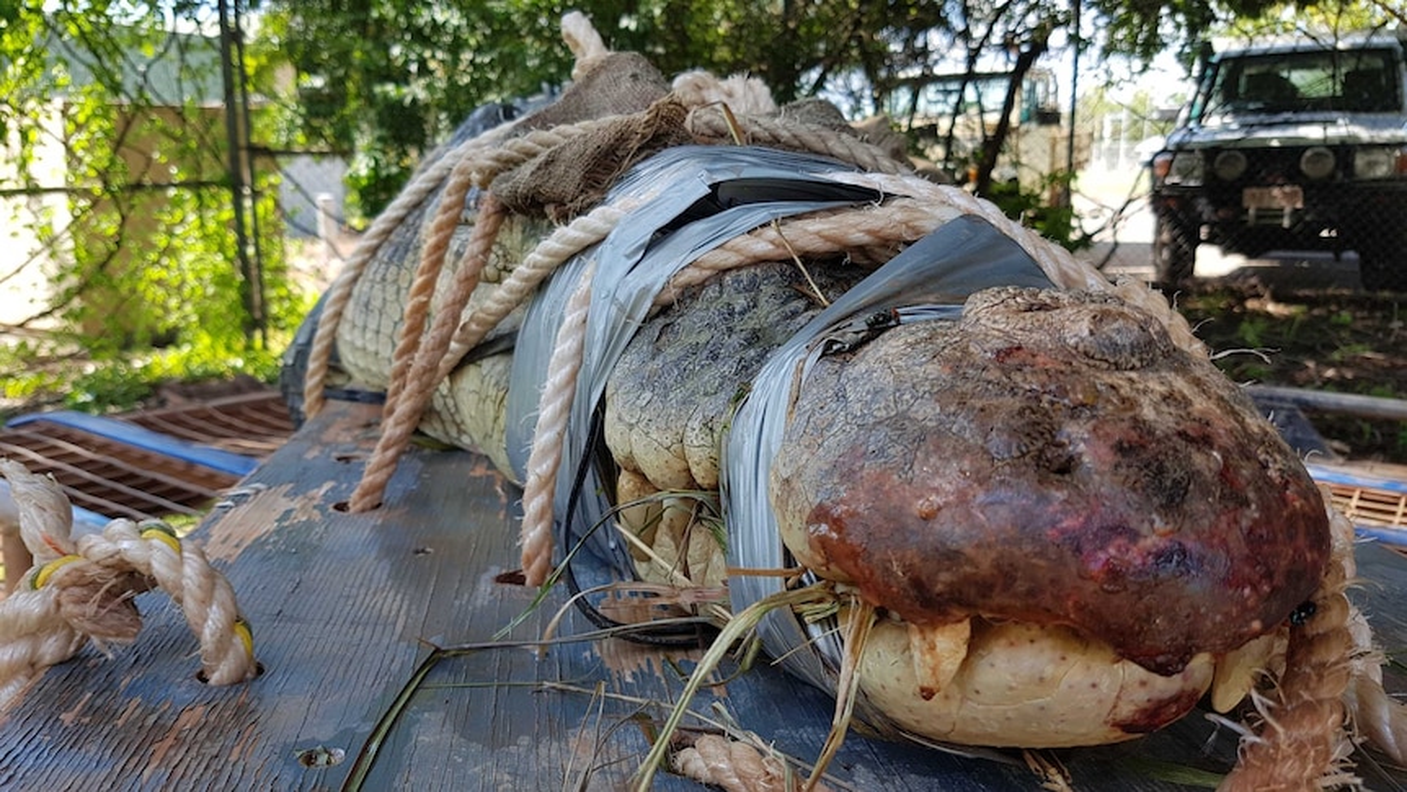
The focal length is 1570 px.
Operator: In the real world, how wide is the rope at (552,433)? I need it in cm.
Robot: 3
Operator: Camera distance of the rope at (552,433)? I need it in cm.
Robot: 147
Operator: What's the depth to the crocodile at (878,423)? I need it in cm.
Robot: 105
